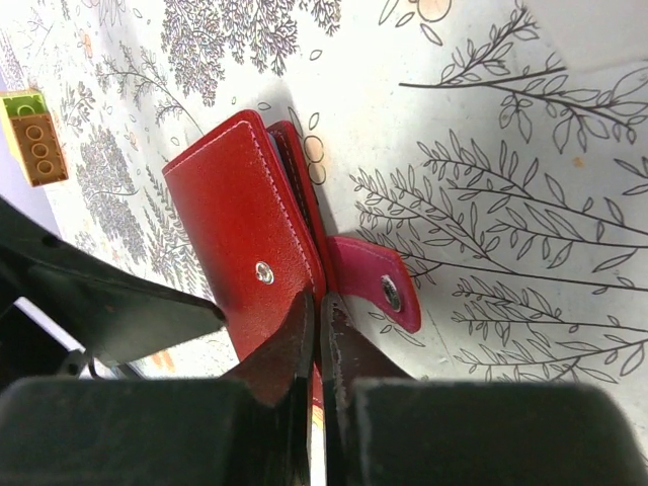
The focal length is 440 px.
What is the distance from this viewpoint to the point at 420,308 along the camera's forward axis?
5.13 inches

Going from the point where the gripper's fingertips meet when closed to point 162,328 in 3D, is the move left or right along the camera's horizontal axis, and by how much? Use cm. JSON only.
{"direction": "left", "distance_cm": 6.6}

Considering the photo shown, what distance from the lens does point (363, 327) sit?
0.503 feet

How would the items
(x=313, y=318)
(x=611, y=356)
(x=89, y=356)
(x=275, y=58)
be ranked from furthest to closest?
(x=89, y=356) > (x=275, y=58) > (x=313, y=318) > (x=611, y=356)

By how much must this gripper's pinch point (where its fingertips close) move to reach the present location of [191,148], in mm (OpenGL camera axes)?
(-47, 55, -12)

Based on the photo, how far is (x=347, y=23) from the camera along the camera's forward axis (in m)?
0.12

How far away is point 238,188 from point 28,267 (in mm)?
96

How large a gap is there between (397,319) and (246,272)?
6.2 centimetres

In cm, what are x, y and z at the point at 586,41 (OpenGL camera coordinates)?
(4.7, 3.6, -7.9)

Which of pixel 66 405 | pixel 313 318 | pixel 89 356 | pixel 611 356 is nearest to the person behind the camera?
pixel 66 405

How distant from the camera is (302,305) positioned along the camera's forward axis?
0.13 meters

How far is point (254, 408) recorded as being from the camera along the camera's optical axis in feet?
0.13

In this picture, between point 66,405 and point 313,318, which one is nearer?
point 66,405

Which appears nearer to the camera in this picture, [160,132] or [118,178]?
[160,132]

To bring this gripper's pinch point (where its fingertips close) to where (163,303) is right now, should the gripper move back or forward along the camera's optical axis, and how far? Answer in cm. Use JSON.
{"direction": "forward", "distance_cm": 2.5}

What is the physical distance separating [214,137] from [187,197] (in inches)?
1.45

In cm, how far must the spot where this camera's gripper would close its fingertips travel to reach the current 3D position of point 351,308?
1.3

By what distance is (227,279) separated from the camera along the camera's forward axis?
0.18 m

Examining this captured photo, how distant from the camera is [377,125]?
0.12 meters

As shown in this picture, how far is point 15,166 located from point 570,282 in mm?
716

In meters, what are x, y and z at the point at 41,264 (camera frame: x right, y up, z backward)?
(-0.112, -0.009, -0.172)

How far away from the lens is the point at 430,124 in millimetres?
108

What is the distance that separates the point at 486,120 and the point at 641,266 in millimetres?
43

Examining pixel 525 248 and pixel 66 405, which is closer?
pixel 66 405

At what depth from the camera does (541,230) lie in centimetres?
9.6

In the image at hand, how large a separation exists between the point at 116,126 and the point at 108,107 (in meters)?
0.01

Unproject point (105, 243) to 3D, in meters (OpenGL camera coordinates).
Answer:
(-0.199, -0.001, -0.397)
